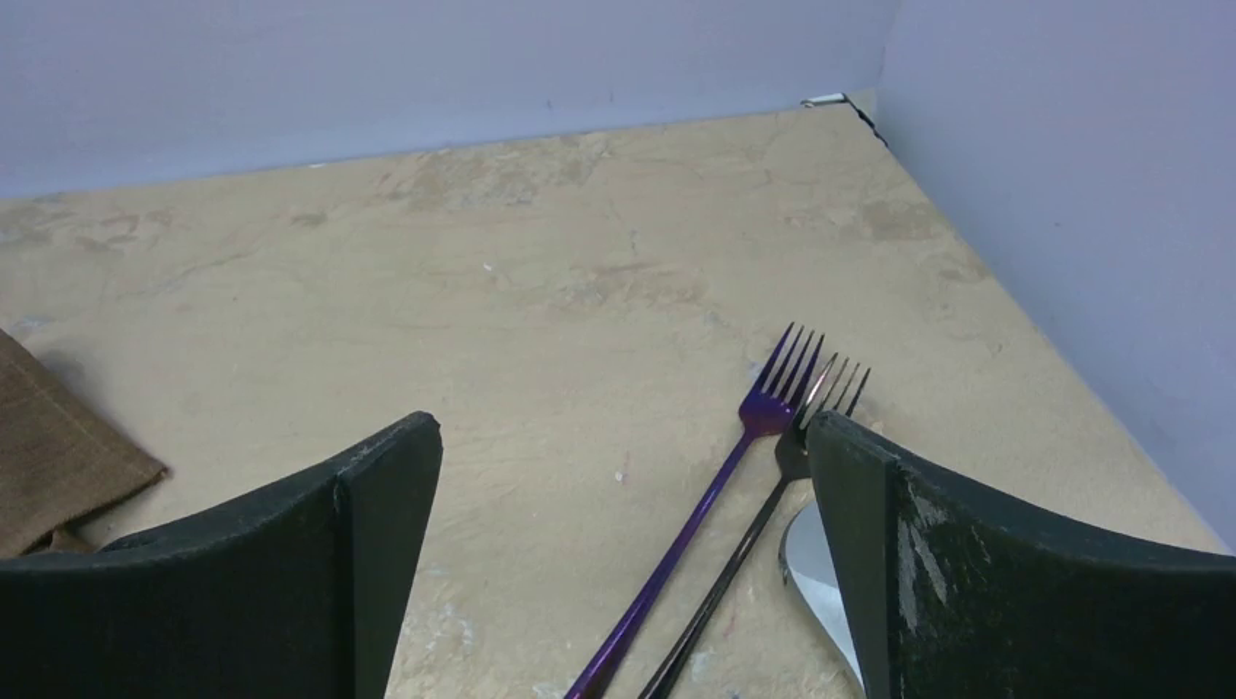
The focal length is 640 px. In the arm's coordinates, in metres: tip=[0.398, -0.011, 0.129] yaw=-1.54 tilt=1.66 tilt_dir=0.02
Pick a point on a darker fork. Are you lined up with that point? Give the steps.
Darker fork: at (758, 524)
Spot straight below the gripper: (642, 621)
Offset right in the image ≈ 0.048 m
Offset up in the image ≈ 0.038 m
Image right, in the arm's axes = (cos(yaw), sin(yaw)) = (cos(-1.54), sin(-1.54)) = (0.031, -1.000)
Image up, in the arm's axes = (-sin(yaw), cos(yaw)) = (1.000, 0.031)
Move = offset right · image right + offset up · image up = 0.048 · (0.031, -1.000) + 0.038 · (1.000, 0.031) = (0.039, -0.047) m
Goal = tip + move = (0.398, -0.011) + (0.039, -0.047) = (0.437, -0.058) m
Length of the move = √(0.039² + (-0.047)²) = 0.061 m
Lined up (within 0.02 m)? 0.061 ≥ 0.02, so no
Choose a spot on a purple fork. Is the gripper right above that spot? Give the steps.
Purple fork: at (714, 495)
Spot straight below the gripper: (642, 621)
Offset right in the image ≈ 0.032 m
Offset up in the image ≈ 0.051 m
Image right, in the arm's axes = (cos(yaw), sin(yaw)) = (cos(-1.54), sin(-1.54)) = (0.031, -1.000)
Image up, in the arm's axes = (-sin(yaw), cos(yaw)) = (1.000, 0.031)
Move = offset right · image right + offset up · image up = 0.032 · (0.031, -1.000) + 0.051 · (1.000, 0.031) = (0.052, -0.030) m
Goal = tip + move = (0.398, -0.011) + (0.052, -0.030) = (0.450, -0.041) m
Length of the move = √(0.052² + (-0.030)²) = 0.060 m
Lined up (within 0.02 m)? 0.060 ≥ 0.02, so no
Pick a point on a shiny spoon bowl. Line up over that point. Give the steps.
Shiny spoon bowl: at (816, 575)
Spot straight below the gripper: (642, 621)
Offset right in the image ≈ 0.065 m
Offset up in the image ≈ 0.012 m
Image right, in the arm's axes = (cos(yaw), sin(yaw)) = (cos(-1.54), sin(-1.54)) = (0.031, -1.000)
Image up, in the arm's axes = (-sin(yaw), cos(yaw)) = (1.000, 0.031)
Move = offset right · image right + offset up · image up = 0.065 · (0.031, -1.000) + 0.012 · (1.000, 0.031) = (0.014, -0.065) m
Goal = tip + move = (0.398, -0.011) + (0.014, -0.065) = (0.412, -0.076) m
Length of the move = √(0.014² + (-0.065)²) = 0.066 m
Already lined up (within 0.02 m)? 0.066 ≥ 0.02, so no
